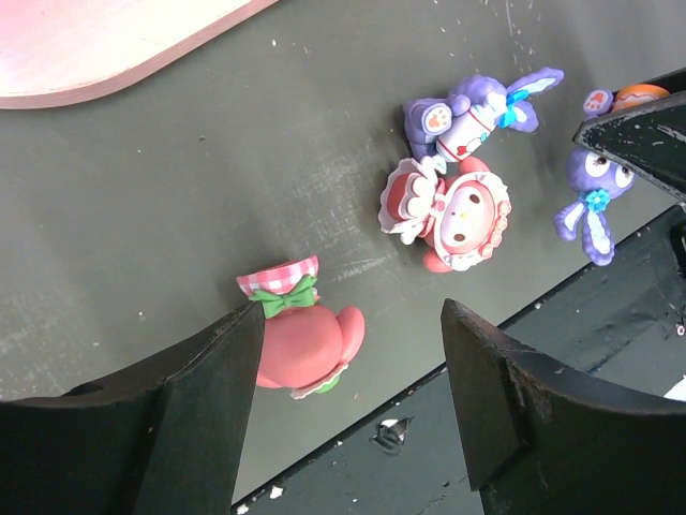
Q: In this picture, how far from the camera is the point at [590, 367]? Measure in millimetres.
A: About 274 millimetres.
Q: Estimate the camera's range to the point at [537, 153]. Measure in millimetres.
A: About 260 millimetres.
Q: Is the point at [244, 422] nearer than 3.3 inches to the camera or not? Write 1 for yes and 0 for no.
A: 0
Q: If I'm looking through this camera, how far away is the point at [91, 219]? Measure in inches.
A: About 7.0 inches.
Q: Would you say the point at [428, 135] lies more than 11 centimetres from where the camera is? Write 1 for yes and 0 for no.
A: 1
